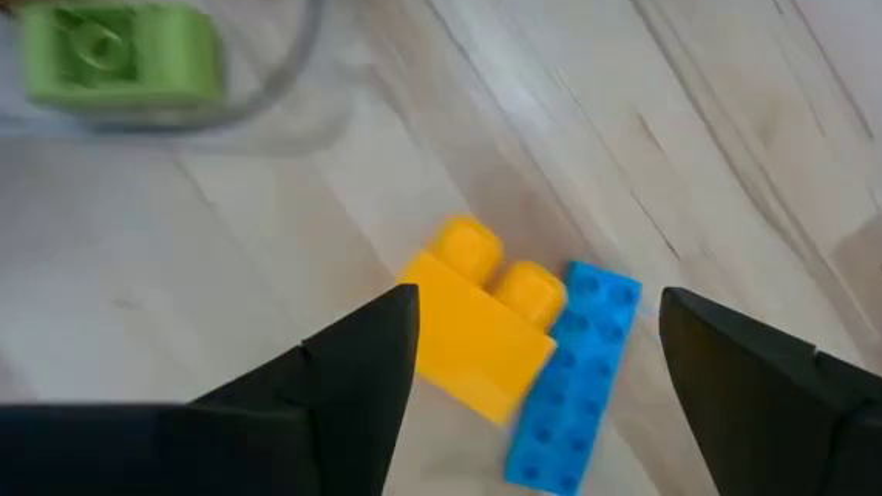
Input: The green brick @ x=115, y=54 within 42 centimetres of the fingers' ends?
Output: Yes
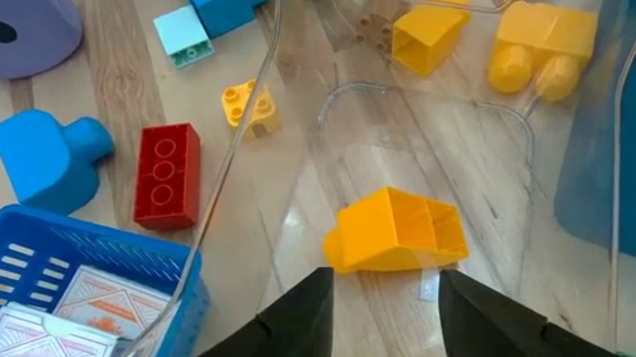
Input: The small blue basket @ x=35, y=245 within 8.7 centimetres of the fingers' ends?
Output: No
